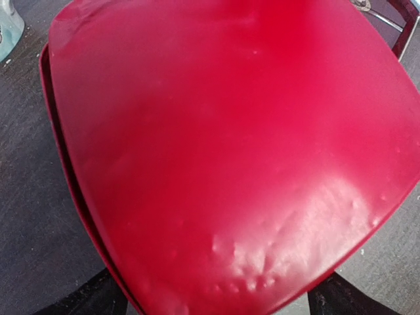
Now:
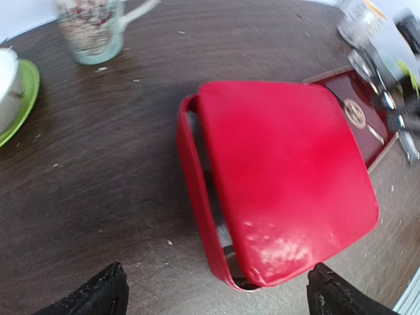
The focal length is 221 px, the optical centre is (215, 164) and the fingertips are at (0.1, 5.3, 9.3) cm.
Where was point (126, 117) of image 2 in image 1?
[30, 102]
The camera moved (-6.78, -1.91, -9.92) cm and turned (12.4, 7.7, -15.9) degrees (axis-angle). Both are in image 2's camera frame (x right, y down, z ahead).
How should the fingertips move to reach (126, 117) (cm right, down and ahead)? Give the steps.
Match in image 1: (30, 102)
Lens distortion: too large to triangulate
Estimated depth: about 23.9 cm
Right of the camera: about -10.4 cm
Down from the camera: about -5.5 cm
Offset = (right, down, depth) - fingertips = (-10.4, -5.5, 23.9) - (0.1, 5.3, 9.3) = (-10.5, -10.8, 14.6) cm
Between the fingers? no
